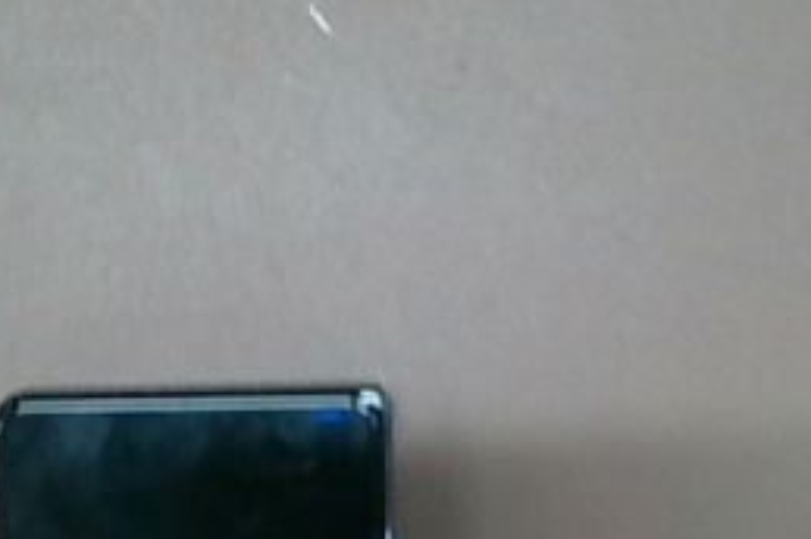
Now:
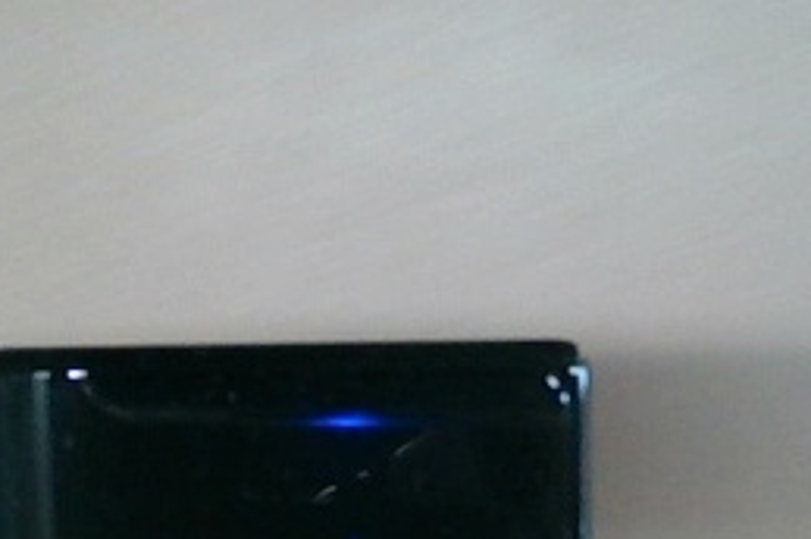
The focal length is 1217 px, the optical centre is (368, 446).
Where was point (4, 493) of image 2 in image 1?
moved
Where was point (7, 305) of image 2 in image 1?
out of view
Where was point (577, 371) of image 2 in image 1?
moved
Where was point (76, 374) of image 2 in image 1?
moved
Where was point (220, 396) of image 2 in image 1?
moved
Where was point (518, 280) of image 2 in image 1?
out of view
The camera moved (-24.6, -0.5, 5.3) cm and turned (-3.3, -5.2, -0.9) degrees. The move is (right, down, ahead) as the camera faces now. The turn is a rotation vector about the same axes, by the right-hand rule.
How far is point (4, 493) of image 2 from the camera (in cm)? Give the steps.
Same point in image 1: it moved, so can't triangulate
Estimated depth ~ 12.9 cm
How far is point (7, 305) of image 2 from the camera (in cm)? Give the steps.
Same point in image 1: out of view, so can't triangulate
Estimated depth ~ 19.0 cm
